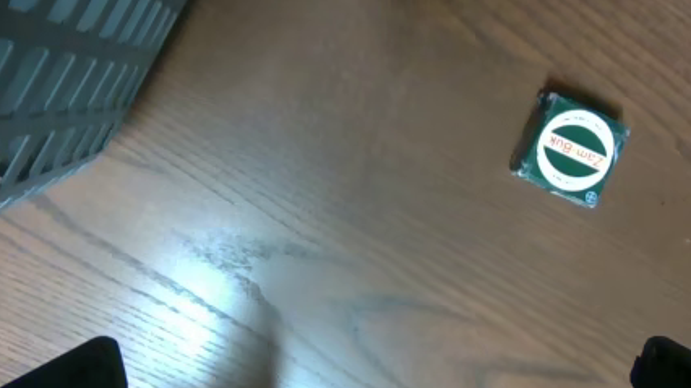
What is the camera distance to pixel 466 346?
15.77 inches

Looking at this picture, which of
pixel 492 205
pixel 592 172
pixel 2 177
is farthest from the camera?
pixel 492 205

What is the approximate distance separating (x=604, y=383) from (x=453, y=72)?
27.4 centimetres

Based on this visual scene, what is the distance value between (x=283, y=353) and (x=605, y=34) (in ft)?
1.094

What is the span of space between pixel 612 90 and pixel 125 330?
396 millimetres

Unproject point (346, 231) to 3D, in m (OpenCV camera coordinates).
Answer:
(0.001, 0.027, 0.385)

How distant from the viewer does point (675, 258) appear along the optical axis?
1.301ft

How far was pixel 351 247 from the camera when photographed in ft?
1.268

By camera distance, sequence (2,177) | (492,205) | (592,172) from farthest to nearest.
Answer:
(492,205) > (592,172) > (2,177)

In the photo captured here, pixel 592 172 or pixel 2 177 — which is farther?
pixel 592 172

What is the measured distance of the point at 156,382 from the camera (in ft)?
1.299

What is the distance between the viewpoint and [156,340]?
0.391 metres

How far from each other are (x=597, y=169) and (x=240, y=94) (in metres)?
0.252

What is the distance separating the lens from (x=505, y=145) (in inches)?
14.95

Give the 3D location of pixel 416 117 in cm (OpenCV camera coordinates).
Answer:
(5.1, -5.5, 37.5)

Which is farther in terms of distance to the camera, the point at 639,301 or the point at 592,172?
the point at 639,301

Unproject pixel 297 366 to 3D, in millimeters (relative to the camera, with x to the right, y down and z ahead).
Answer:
(-35, 128, 398)

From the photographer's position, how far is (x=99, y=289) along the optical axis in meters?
0.385

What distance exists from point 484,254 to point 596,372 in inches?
5.37

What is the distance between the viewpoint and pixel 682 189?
0.389m

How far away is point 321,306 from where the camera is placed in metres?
0.392

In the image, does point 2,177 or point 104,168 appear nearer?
point 2,177

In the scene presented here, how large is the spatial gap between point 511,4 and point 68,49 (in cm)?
28.6
